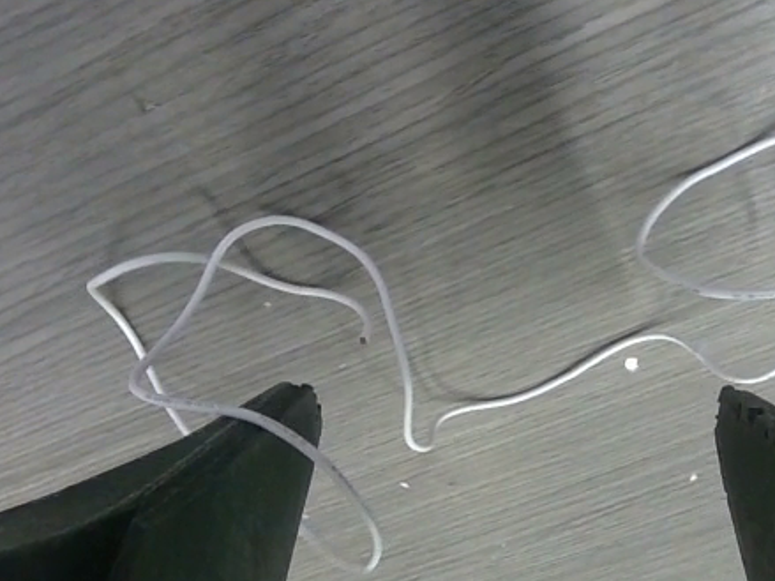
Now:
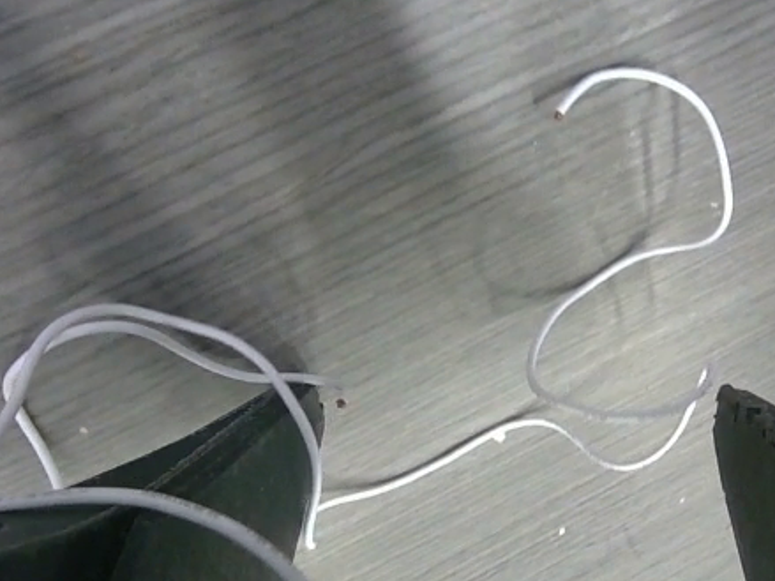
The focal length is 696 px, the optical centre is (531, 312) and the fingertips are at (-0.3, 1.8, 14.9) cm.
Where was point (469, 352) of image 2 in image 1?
[603, 274]
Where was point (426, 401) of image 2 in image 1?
[559, 319]
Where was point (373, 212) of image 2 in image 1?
[514, 125]
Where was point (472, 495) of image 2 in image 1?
[602, 422]
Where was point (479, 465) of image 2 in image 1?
[610, 392]
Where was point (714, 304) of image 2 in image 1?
out of view
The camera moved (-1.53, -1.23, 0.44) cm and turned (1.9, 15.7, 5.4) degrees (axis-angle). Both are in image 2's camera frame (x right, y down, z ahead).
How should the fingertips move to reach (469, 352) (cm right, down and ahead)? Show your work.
In image 1: (603, 274)
Lens distortion: small
With the camera's turn undone = (603, 274) rotated by (-1.9, -15.7, -5.4) degrees = (408, 299)
Parallax in x = 408 - 469 = -61 px
Pixels from centre = 408 - 531 = -123 px
Depth = (focal length × move right - pixels from centre × move ahead) / parallax = (696 × (-1.53) - (-123) × 0.44) / (-61) = (-1064.88 - (-54.12)) / (-61) = -1010.76 / (-61) = 16.6 cm
Right of the camera = (x - centre x) × depth / focal length = (469 - 531) × 16.6 / 696 = -1.5 cm
Down from the camera = (y - centre y) × depth / focal length = (352 - 312) × 16.6 / 696 = 1.0 cm
Offset = (right, down, depth) - fingertips = (-1.5, 1.0, 16.6) - (-0.3, 1.8, 14.9) = (-1.2, -0.8, 1.7) cm
Is that point where the fingertips would close? no
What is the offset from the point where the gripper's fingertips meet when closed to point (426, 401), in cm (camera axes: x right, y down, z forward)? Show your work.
In image 1: (559, 319)
Lens distortion: small
With the camera's turn undone = (559, 319) rotated by (-1.9, -15.7, -5.4) degrees = (367, 349)
Parallax in x = 367 - 426 = -59 px
Pixels from centre = 367 - 531 = -164 px
Depth = (focal length × move right - pixels from centre × move ahead) / parallax = (696 × (-1.53) - (-164) × 0.44) / (-59) = (-1064.88 - (-72.16)) / (-59) = -992.72 / (-59) = 16.8 cm
Right of the camera = (x - centre x) × depth / focal length = (426 - 531) × 16.8 / 696 = -2.5 cm
Down from the camera = (y - centre y) × depth / focal length = (401 - 312) × 16.8 / 696 = 2.1 cm
Offset = (right, down, depth) - fingertips = (-2.5, 2.1, 16.8) - (-0.3, 1.8, 14.9) = (-2.2, 0.3, 1.9) cm
Is that point where the fingertips would close? maybe
